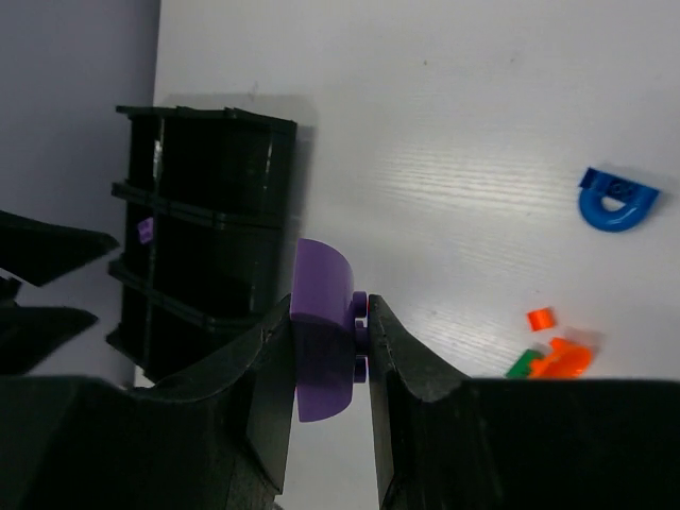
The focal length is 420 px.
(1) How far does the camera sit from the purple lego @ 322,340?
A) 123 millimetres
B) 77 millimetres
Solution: A
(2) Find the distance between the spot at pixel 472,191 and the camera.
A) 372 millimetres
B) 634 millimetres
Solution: A
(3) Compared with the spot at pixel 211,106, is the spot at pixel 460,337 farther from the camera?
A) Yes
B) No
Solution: B
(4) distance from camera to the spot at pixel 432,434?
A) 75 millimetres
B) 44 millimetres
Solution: B
